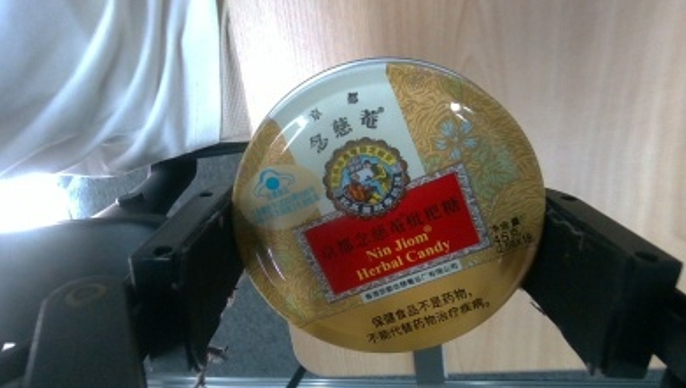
the surface at (81,359) vs the surface at (378,88) farther ... The surface at (378,88).
more distant: the surface at (607,318) or the surface at (192,43) ... The surface at (192,43).
the surface at (551,174) distance from the surface at (192,43) ... 23.3 cm.
